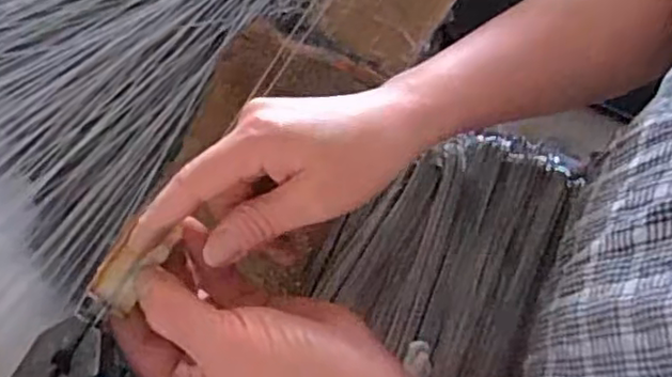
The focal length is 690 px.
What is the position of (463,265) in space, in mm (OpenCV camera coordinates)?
(78, 47, 442)

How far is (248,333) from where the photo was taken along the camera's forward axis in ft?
0.98

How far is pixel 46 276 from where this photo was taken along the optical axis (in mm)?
408

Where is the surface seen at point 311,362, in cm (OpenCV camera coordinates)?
(-1.1, 7.4, 30.1)

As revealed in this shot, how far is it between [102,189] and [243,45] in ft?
0.43

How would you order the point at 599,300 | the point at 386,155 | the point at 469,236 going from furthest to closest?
1. the point at 469,236
2. the point at 386,155
3. the point at 599,300

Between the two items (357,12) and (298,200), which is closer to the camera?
(298,200)

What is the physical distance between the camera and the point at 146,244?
318 mm

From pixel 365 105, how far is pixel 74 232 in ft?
0.68

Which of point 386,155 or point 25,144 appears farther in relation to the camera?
point 25,144

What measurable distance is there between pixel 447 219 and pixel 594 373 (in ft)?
0.56

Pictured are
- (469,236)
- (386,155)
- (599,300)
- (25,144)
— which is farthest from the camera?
(469,236)

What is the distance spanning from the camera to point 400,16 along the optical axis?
19.24 inches

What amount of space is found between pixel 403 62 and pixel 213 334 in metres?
0.26

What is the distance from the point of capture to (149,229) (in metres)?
0.31

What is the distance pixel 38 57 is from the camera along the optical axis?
16.29 inches

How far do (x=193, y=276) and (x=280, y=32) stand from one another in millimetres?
187

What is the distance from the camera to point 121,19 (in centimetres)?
43.6

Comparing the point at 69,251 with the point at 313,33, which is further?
the point at 313,33

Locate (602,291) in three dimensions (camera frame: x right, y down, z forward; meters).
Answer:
(0.108, 0.042, 0.300)

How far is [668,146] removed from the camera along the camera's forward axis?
0.31m

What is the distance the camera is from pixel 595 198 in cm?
33.9

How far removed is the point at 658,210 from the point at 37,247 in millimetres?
331
